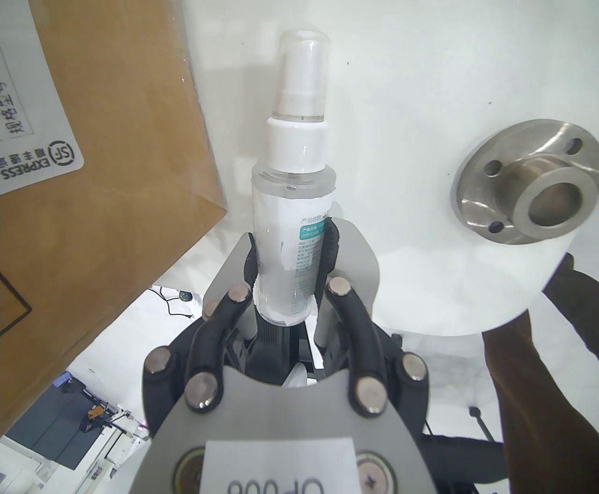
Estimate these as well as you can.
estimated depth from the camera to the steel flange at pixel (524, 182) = 78 mm
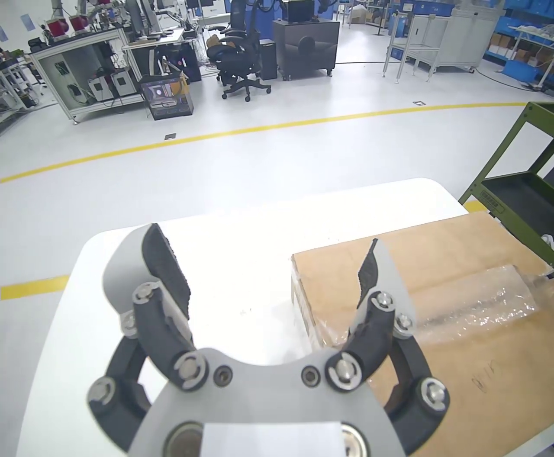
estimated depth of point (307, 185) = 1498 mm
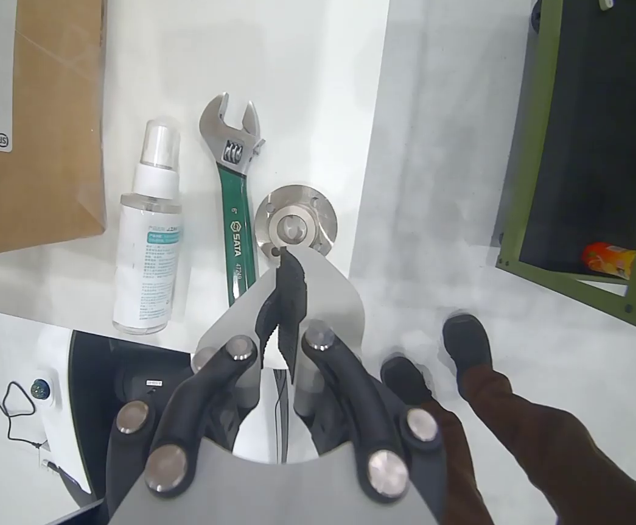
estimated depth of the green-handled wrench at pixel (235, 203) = 194 mm
